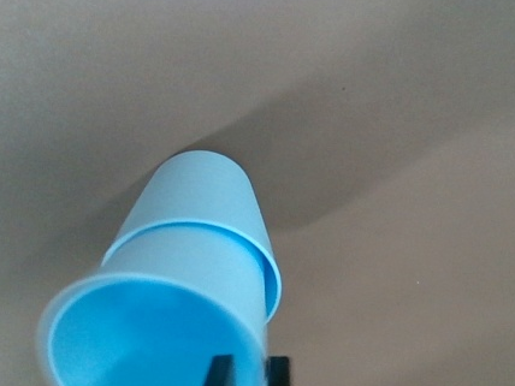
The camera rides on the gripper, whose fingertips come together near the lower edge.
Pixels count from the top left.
Check the distance from my fingertips to the cup. -> about 4.6 centimeters
